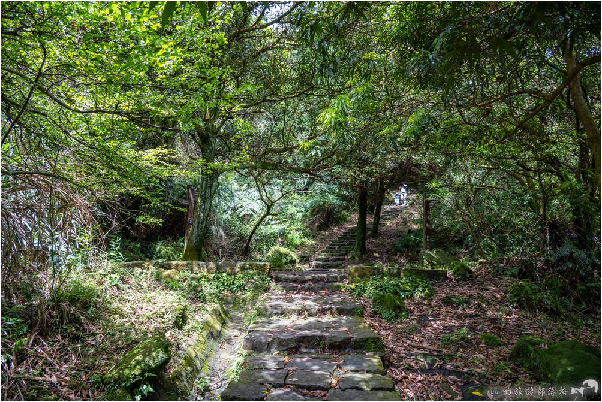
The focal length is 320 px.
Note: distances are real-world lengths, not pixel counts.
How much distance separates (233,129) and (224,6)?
3.57 metres

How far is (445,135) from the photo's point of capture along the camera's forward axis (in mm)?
4906

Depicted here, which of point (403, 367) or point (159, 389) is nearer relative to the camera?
point (159, 389)

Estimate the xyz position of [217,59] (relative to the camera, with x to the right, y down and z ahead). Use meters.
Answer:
(-1.52, -2.59, 5.77)

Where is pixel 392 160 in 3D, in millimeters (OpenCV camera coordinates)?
(2493, -1112, 8641)

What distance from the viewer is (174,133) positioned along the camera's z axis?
9172 mm

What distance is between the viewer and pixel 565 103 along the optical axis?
473 centimetres

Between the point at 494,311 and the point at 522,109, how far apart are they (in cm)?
322

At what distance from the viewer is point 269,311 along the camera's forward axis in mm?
5227

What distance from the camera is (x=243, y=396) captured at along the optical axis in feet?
9.51

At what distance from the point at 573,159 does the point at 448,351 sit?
17.0ft

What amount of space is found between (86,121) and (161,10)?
5.59ft

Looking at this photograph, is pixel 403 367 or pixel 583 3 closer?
pixel 583 3

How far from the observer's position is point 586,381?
2.82m

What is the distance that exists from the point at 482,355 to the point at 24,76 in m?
5.52

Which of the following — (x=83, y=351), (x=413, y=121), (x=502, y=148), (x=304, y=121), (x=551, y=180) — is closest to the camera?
(x=83, y=351)

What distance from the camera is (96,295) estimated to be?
370cm

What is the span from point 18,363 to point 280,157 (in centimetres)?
826

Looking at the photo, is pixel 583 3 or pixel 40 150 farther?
pixel 40 150

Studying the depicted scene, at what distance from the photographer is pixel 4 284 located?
2.75 meters

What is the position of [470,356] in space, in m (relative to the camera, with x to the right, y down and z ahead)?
(2.01, 1.84, 3.75)

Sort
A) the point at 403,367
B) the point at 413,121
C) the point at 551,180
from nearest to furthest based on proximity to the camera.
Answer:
the point at 403,367 < the point at 413,121 < the point at 551,180

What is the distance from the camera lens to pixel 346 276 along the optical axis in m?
7.34
